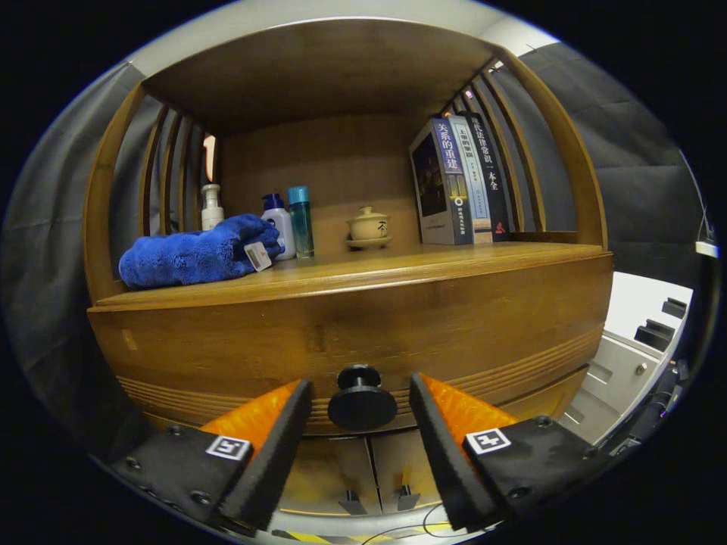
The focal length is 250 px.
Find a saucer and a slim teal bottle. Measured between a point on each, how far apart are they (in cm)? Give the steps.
Saucer: at (369, 243), depth ≈ 43.5 cm
Slim teal bottle: at (298, 194), depth ≈ 40.6 cm
Offset across the image ≈ 16.0 cm
Depth offset = 43.5 − 40.6 = 2.9 cm
Distance = √(offset across the image² + depth offset²) = √(16.0² + 2.9²) = 16.3 cm
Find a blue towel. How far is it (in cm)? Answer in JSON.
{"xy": [201, 256], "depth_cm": 19.3}
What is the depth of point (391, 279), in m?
0.164
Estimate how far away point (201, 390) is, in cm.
17.9
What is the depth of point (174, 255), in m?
0.188
